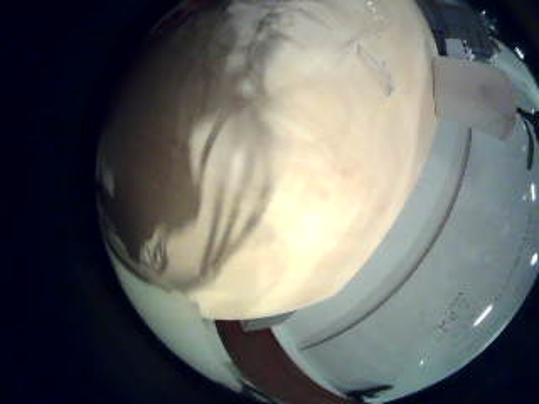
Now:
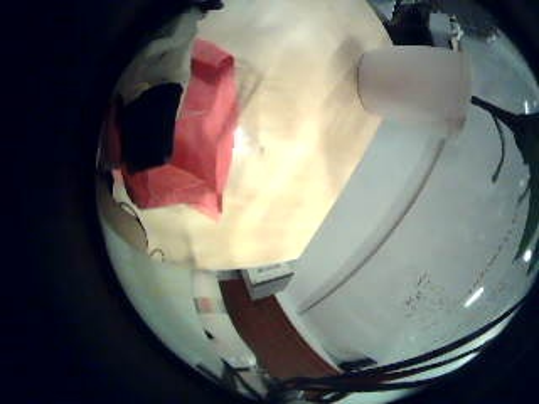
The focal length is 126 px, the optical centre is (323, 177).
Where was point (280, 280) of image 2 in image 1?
[282, 316]
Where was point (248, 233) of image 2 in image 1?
[302, 264]
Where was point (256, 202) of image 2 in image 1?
[348, 194]
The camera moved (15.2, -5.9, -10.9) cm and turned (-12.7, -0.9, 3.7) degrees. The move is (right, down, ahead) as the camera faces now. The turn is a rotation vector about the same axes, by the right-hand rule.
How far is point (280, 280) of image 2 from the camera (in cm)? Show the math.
In image 1: (282, 316)
Lens distortion: too large to triangulate
Depth by eye: about 87.3 cm
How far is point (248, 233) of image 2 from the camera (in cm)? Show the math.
In image 1: (302, 264)
Lens distortion: too large to triangulate
Depth by eye: about 24.1 cm
